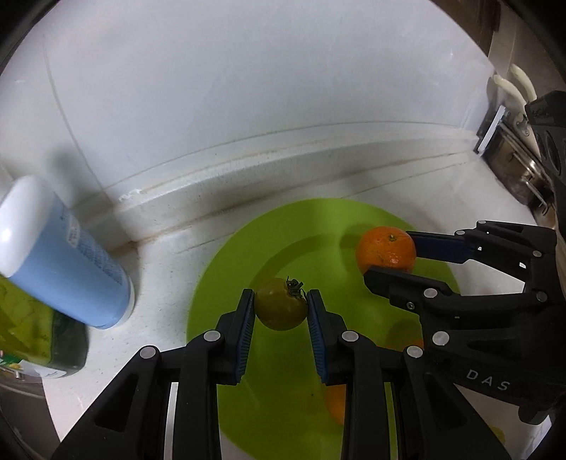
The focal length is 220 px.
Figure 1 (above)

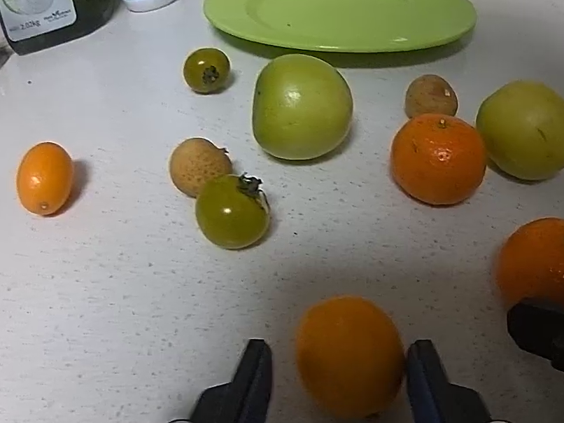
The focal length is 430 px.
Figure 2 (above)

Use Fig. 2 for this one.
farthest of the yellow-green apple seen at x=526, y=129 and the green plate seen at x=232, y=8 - The green plate.
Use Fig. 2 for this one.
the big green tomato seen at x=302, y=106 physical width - 4.5 centimeters.
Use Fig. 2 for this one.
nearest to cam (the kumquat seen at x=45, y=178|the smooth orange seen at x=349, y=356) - The smooth orange.
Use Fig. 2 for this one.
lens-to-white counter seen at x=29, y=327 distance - 14.2 centimeters.
